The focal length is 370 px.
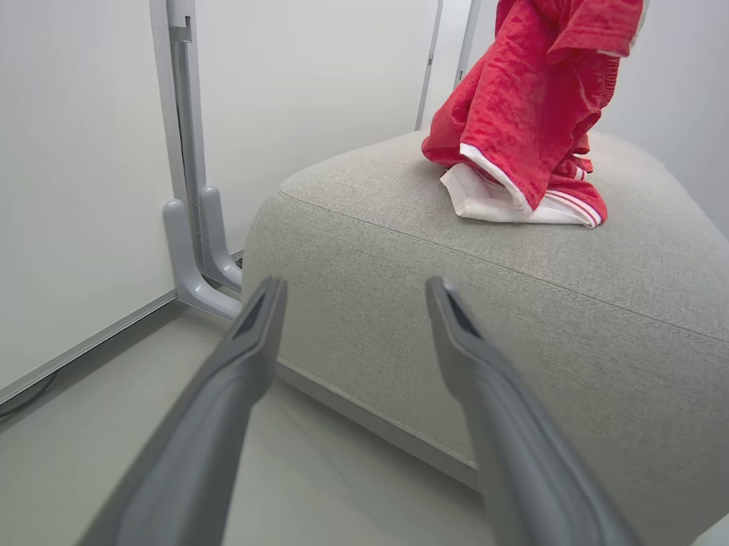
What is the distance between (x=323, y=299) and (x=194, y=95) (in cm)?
40.6

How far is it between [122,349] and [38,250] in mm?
252

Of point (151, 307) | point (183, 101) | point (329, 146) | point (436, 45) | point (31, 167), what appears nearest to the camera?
point (31, 167)

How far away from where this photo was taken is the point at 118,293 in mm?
562

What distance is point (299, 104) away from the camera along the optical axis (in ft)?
2.608

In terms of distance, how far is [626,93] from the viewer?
1048 millimetres

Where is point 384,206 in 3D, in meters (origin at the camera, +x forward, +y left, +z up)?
(0.383, -0.021, 0.069)

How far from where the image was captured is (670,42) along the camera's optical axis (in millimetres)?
955

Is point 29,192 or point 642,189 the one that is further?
point 642,189

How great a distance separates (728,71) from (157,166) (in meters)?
1.406

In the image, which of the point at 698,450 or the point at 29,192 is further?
the point at 29,192

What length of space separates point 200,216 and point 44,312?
0.273 metres

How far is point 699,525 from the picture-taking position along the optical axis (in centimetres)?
30.6

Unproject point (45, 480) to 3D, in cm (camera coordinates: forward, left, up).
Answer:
(44.1, 38.9, -25.4)

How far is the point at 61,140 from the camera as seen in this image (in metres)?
0.422

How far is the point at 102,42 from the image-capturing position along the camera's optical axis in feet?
1.380

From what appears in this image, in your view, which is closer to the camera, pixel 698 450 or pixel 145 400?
pixel 698 450

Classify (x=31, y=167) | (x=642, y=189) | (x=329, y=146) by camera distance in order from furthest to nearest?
1. (x=329, y=146)
2. (x=642, y=189)
3. (x=31, y=167)

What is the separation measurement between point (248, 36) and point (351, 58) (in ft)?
1.196

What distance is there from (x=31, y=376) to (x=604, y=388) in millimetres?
658

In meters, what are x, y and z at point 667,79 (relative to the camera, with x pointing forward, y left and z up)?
(0.996, -0.859, 0.551)

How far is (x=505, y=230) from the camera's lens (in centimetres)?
34.2

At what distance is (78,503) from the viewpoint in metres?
0.424
